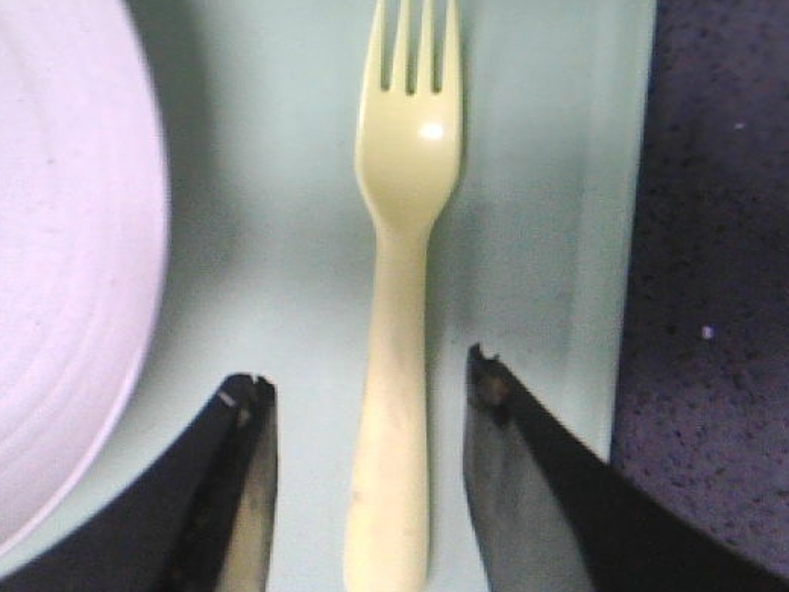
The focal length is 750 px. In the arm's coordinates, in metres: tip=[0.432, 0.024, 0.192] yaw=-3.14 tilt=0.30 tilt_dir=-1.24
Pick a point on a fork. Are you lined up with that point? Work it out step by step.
Fork: pixel (408, 132)
Going straight down, the gripper lands at: (397, 325)
Gap right in the picture ≈ 0.004 m
Gap up in the picture ≈ 0.049 m
Picture right, in the arm's axes = (cos(yaw), sin(yaw)) = (cos(-3.14), sin(-3.14)) = (-1.000, -0.002)
Picture up, in the arm's axes = (-sin(yaw), cos(yaw)) = (0.002, -1.000)
Move = gap right · picture right + gap up · picture up = 0.004 · (-1.000, -0.002) + 0.049 · (0.002, -1.000) = (-0.004, -0.049) m
Target = tip + move = (0.432, 0.024) + (-0.004, -0.049) = (0.428, -0.025) m
Distance to move = √((-0.004)² + (-0.049)²) = 0.049 m
Lined up (within 0.02 m)? 0.049 ≥ 0.02, so no
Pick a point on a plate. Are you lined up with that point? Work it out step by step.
Plate: pixel (20, 216)
Going straight down, the gripper lands at: (397, 325)
Gap right in the picture ≈ -0.098 m
Gap up in the picture ≈ 0.030 m
Picture right, in the arm's axes = (cos(yaw), sin(yaw)) = (cos(-3.14), sin(-3.14)) = (-1.000, -0.002)
Picture up, in the arm's axes = (-sin(yaw), cos(yaw)) = (0.002, -1.000)
Move = gap right · picture right + gap up · picture up = -0.098 · (-1.000, -0.002) + 0.030 · (0.002, -1.000) = (0.098, -0.030) m
Target = tip + move = (0.432, 0.024) + (0.098, -0.030) = (0.530, -0.006) m
Distance to move = √(0.098² + (-0.030)²) = 0.102 m
Lined up (within 0.02 m)? 0.102 ≥ 0.02, so no
